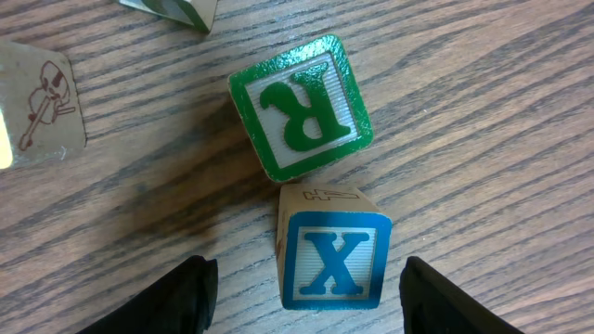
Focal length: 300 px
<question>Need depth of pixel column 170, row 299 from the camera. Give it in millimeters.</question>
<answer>About 69mm</answer>
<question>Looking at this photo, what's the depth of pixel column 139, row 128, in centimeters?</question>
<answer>About 9.9cm</answer>
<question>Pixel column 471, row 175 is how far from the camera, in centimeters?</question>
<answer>About 11.7cm</answer>
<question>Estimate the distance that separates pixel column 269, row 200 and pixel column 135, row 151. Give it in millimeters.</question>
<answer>About 48mm</answer>
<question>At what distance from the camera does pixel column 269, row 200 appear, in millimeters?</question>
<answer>About 110mm</answer>
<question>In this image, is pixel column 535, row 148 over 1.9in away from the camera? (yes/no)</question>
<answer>Yes</answer>
